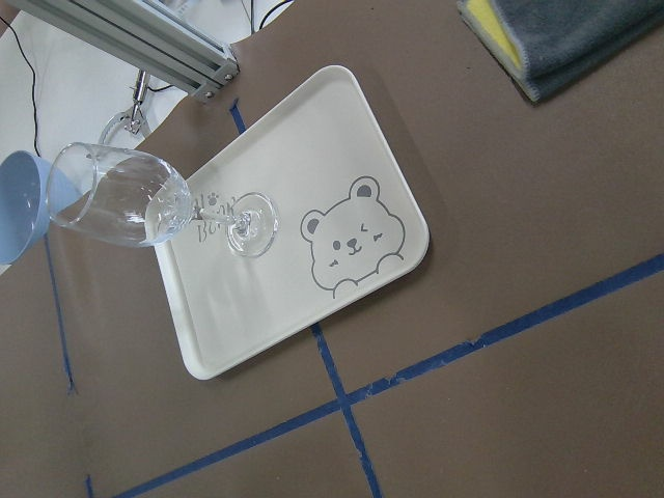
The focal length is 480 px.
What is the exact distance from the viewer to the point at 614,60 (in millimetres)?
345

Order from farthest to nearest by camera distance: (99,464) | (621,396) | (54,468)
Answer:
(54,468) > (99,464) > (621,396)

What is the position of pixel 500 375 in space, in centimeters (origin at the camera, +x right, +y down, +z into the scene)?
(12.6, 9.6, 36.0)

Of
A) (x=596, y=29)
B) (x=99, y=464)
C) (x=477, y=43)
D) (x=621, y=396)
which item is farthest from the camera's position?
(x=99, y=464)

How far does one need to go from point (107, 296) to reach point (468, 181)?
1.603 feet

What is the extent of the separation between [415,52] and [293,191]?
17.3 cm

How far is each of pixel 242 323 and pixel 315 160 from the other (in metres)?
0.184

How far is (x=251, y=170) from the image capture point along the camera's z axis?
517 millimetres

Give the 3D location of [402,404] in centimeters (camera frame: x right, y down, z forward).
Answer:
(5.7, 13.0, 39.9)

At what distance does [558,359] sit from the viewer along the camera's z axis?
341 millimetres

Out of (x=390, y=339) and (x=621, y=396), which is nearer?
(x=621, y=396)

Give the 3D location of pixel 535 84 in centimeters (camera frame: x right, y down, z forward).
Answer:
(15.4, -12.4, 36.4)

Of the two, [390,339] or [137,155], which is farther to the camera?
[390,339]

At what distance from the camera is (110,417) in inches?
23.63

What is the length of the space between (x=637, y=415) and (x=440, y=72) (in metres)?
0.301

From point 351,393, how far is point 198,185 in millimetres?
295

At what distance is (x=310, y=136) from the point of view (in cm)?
47.9

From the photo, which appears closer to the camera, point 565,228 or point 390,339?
point 565,228

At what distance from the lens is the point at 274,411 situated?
18.39 inches

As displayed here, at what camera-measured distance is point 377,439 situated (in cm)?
40.7

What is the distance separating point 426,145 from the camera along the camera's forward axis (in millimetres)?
414

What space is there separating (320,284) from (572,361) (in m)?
0.220

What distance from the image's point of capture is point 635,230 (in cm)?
32.6
